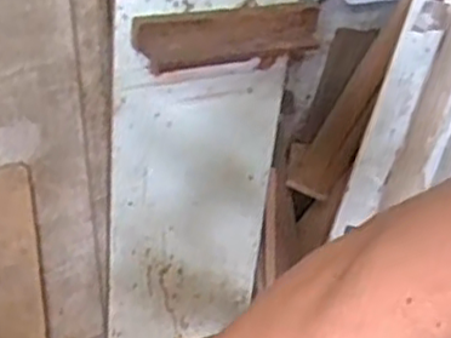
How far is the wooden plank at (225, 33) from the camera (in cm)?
146.9
